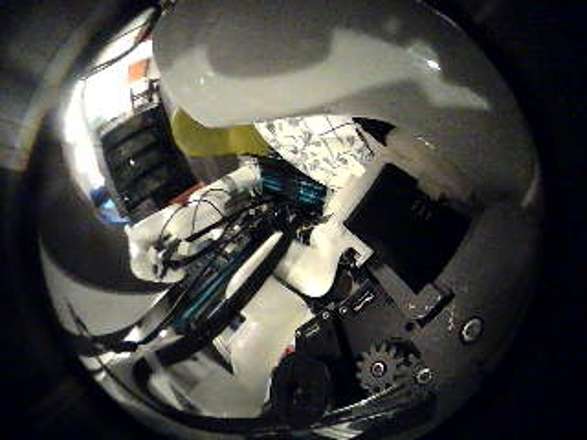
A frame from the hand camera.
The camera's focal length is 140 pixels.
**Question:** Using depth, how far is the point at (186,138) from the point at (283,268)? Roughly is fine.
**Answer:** 0.97 m

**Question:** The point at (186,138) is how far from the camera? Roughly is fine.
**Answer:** 0.67 m

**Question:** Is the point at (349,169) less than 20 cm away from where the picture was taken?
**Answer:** No

